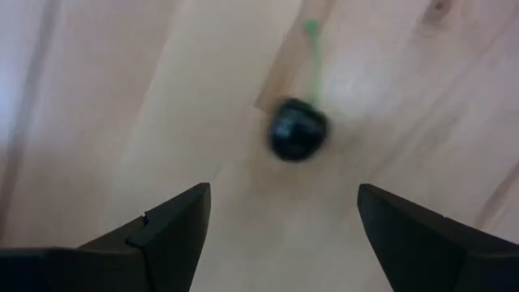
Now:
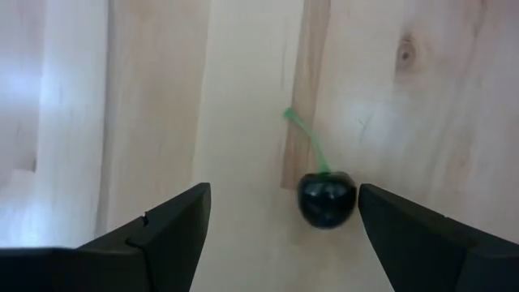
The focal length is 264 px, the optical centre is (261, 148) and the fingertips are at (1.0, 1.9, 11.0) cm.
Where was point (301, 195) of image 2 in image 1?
[273, 118]
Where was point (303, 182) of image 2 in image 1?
[281, 105]
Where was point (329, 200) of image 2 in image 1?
[300, 133]
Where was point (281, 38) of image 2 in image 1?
out of view
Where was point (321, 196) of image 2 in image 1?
[293, 126]
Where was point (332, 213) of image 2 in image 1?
[299, 146]
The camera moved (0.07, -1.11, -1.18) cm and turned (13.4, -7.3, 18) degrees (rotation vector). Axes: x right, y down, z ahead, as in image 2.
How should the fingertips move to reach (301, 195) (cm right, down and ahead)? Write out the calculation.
In image 1: (273, 118)
Lens distortion: small
Without the rotation = (273, 118) rotated by (-13.4, 7.3, -18) degrees = (306, 171)
Parallax in y = 171 - 195 = -24 px
Pixels from centre = 171 - 148 = 23 px
Depth = (focal length * move down - pixels from centre * move ahead) / parallax = (264 * (-1.11) - 23 * (-1.18)) / (-24) = (-293.04 - (-27.14)) / (-24) = -265.9 / (-24) = 11.1 cm
Right of the camera = (x - centre x) * depth / focal length = (301 - 261) * 11.1 / 264 = 1.7 cm
Down from the camera = (y - centre y) * depth / focal length = (195 - 148) * 11.1 / 264 = 2.0 cm
Offset = (right, down, depth) - fingertips = (1.7, 2.0, 11.1) - (1.0, 1.9, 11.0) = (0.7, 0.1, 0.1) cm
Between the fingers? yes
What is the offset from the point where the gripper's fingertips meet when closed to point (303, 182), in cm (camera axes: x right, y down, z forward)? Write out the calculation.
In image 1: (281, 105)
Lens distortion: small
Without the rotation = (281, 105) rotated by (-13.4, 7.3, -18) degrees = (310, 157)
Parallax in y = 157 - 182 = -25 px
Pixels from centre = 157 - 148 = 9 px
Depth = (focal length * move down - pixels from centre * move ahead) / parallax = (264 * (-1.11) - 9 * (-1.18)) / (-25) = (-293.04 - (-10.62)) / (-25) = -282.42 / (-25) = 11.3 cm
Right of the camera = (x - centre x) * depth / focal length = (303 - 261) * 11.3 / 264 = 1.8 cm
Down from the camera = (y - centre y) * depth / focal length = (182 - 148) * 11.3 / 264 = 1.5 cm
Offset = (right, down, depth) - fingertips = (1.8, 1.5, 11.3) - (1.0, 1.9, 11.0) = (0.8, -0.4, 0.3) cm
Between the fingers? yes
